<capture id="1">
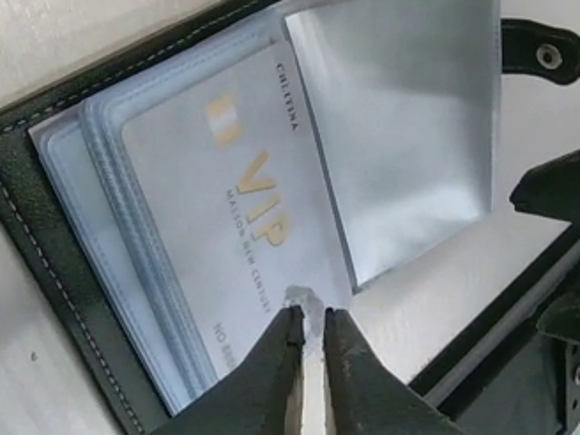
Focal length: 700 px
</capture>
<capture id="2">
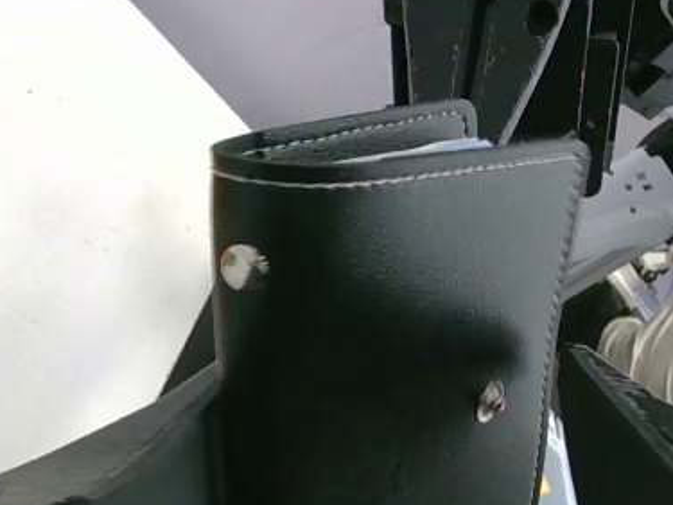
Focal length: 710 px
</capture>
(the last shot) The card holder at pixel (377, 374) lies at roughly 10.9 centimetres from the camera.
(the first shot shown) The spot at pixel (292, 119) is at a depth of 19.2 centimetres.
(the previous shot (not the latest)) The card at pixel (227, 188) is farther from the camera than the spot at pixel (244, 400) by 8.4 centimetres.
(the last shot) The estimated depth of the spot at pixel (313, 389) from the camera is 10.5 centimetres.
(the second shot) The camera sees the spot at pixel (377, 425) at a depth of 11.2 centimetres.
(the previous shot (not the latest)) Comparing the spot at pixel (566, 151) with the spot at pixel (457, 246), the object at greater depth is the spot at pixel (566, 151).
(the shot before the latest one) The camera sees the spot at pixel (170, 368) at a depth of 17.9 centimetres.
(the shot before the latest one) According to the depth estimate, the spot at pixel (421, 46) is 20.6 centimetres from the camera.
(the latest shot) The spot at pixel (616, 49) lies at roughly 19.5 centimetres from the camera.
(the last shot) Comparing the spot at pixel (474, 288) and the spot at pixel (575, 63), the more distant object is the spot at pixel (575, 63).
